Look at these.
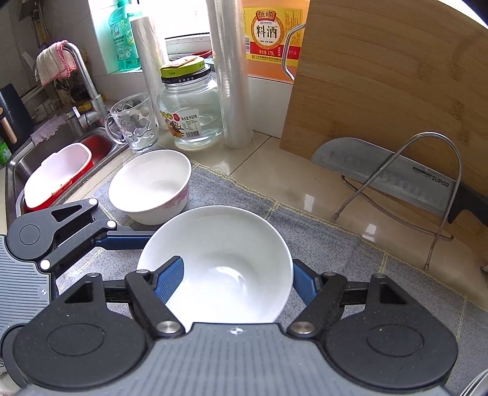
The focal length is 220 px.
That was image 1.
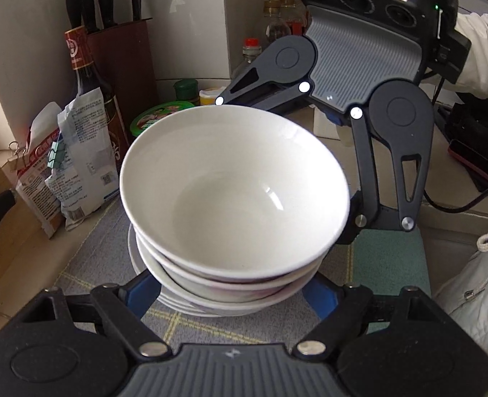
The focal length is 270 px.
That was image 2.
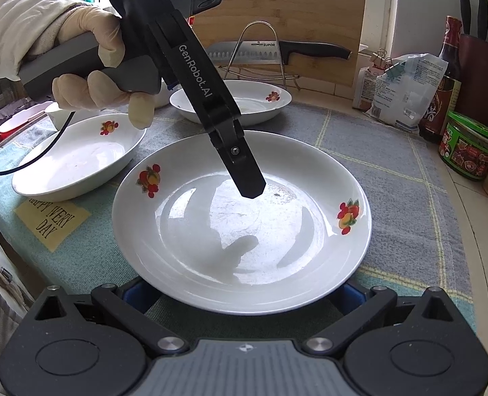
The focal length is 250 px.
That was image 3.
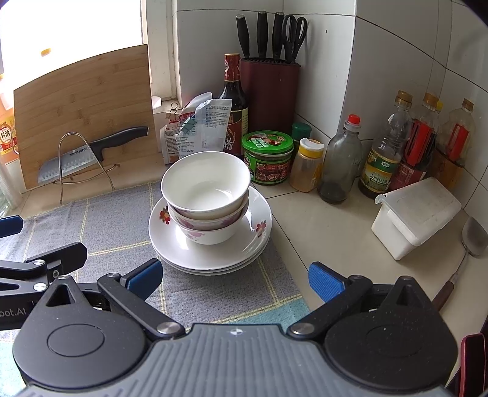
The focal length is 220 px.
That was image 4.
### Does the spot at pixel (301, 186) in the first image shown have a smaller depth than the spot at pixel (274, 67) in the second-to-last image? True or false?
True.

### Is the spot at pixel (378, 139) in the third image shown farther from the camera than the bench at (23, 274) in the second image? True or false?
True.

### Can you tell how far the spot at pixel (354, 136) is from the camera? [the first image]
8.3 inches.

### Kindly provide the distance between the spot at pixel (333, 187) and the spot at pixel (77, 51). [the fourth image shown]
30.4 inches.

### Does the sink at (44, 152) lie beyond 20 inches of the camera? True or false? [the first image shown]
True.

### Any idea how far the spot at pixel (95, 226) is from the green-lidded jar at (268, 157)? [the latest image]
13.3 inches.

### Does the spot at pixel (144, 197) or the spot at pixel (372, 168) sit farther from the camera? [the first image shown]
The spot at pixel (144, 197).

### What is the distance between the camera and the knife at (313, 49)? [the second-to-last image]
14.7 inches.

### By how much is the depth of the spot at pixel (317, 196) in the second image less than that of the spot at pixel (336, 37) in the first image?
1.2 inches.

